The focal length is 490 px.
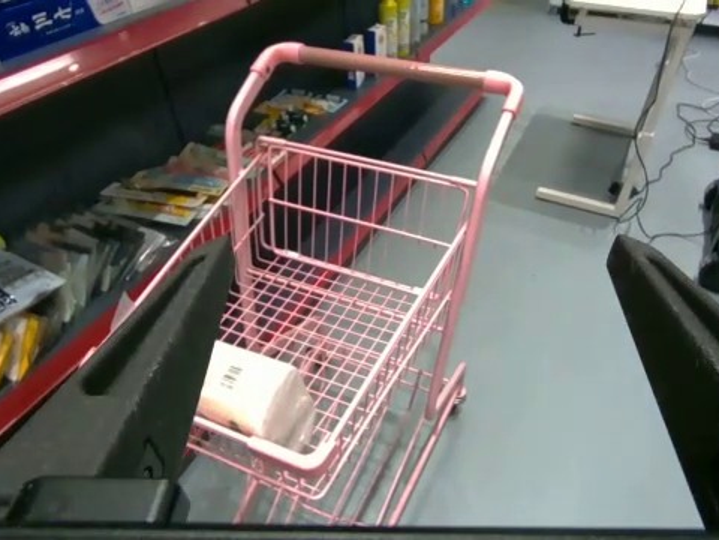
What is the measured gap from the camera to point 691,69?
8.428 feet

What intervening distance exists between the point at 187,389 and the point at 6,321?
89.5cm

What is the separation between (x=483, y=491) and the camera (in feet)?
3.61

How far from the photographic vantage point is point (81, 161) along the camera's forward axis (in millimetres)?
1040

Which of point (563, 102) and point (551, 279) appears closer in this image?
point (551, 279)

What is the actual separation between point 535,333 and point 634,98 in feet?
5.36

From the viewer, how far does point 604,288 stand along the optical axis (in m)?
1.52

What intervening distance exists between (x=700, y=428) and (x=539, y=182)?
195.0 cm

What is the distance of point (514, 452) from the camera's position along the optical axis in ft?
3.82

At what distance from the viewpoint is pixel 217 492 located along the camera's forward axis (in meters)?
1.16

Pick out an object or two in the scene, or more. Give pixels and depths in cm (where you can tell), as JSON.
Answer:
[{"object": "pink cart", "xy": [397, 68]}, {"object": "white pack", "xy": [250, 398], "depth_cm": 48.2}]

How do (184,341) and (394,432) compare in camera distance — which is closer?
(184,341)

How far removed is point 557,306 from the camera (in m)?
1.47

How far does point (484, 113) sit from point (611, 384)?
4.668 ft

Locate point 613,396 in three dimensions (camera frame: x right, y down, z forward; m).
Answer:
(0.663, 0.333, 1.265)

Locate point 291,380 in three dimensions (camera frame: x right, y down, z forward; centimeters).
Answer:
(-7.1, 11.4, 50.7)

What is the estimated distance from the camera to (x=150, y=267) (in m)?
0.97

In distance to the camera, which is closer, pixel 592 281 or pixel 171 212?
pixel 171 212
